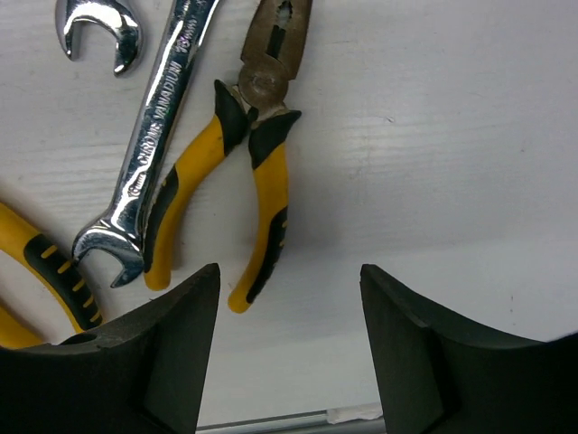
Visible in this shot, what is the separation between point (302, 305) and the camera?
18.5 cm

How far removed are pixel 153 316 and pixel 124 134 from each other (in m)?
0.085

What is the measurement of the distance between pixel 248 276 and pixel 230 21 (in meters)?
0.104

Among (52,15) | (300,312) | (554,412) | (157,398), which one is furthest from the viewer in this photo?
(300,312)

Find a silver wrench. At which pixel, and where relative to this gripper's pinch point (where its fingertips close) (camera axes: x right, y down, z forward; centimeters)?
[158,136], offset (-5.2, -5.6, -0.8)

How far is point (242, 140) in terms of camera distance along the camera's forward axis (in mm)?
138

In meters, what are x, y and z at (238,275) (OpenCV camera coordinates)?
(-0.027, 0.027, 0.175)

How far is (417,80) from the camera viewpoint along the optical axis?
141mm

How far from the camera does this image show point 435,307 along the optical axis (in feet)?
0.312

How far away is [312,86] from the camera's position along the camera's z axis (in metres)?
0.139

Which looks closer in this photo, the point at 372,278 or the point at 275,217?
the point at 372,278

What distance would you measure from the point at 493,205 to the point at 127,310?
0.187 m

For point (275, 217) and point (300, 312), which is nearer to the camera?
point (275, 217)

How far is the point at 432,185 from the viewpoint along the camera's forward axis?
16.1 centimetres

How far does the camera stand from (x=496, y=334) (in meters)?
0.074

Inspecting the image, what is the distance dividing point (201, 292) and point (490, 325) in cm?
16.9

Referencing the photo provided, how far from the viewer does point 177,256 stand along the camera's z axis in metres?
0.167

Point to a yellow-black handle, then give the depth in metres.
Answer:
(45,270), 0.150 metres

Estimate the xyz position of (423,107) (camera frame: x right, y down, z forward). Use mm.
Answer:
(53, -46, 146)
